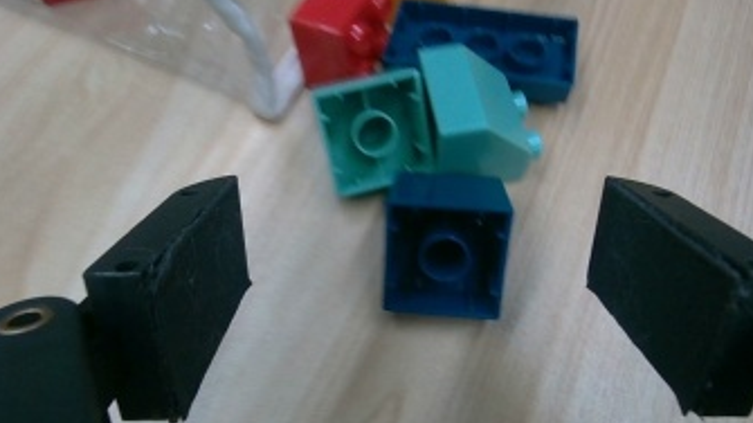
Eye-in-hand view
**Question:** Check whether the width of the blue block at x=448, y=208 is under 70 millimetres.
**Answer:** Yes

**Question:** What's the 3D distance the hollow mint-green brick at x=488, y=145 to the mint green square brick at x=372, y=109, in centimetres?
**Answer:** 3.8 centimetres

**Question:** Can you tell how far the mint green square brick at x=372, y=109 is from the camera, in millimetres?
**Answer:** 149 millimetres

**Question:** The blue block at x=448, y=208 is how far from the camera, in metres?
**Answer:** 0.120 metres

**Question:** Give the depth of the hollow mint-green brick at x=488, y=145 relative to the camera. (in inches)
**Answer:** 5.4 inches

